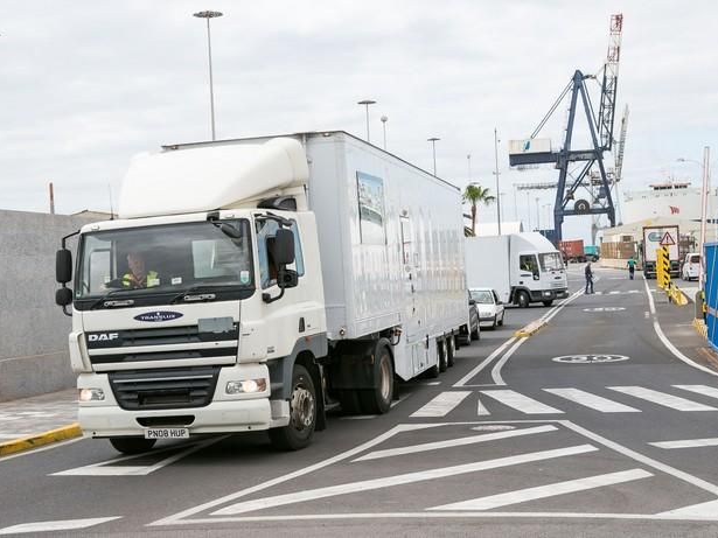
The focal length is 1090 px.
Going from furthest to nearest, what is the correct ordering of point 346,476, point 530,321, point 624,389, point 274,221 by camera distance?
point 530,321 > point 624,389 > point 274,221 > point 346,476

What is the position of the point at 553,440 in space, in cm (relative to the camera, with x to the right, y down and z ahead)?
(210, 184, 1166)

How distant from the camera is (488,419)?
45.5ft

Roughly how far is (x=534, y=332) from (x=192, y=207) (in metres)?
22.6

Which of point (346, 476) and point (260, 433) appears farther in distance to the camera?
point (260, 433)

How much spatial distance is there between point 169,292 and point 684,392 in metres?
8.82

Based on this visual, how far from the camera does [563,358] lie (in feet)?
77.3

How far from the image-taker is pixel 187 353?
10805 mm

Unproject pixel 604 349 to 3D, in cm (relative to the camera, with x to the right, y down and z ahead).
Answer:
(581, 191, 2572)

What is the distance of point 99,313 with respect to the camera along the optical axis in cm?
1101

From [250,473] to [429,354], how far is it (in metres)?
8.58

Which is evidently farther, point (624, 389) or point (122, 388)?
point (624, 389)

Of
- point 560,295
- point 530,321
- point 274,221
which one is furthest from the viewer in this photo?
point 560,295

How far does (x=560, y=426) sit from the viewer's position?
1286 centimetres

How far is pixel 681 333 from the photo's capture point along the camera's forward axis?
30.1 metres

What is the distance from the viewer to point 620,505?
26.4ft

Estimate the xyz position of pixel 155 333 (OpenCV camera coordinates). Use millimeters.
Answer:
(-2024, 640, 10830)

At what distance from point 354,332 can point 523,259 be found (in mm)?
37089

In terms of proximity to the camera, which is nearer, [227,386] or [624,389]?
[227,386]

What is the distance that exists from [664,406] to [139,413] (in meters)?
7.32

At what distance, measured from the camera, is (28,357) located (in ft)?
63.8

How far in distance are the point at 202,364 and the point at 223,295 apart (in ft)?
2.36

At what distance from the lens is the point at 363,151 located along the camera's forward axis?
14.1 metres
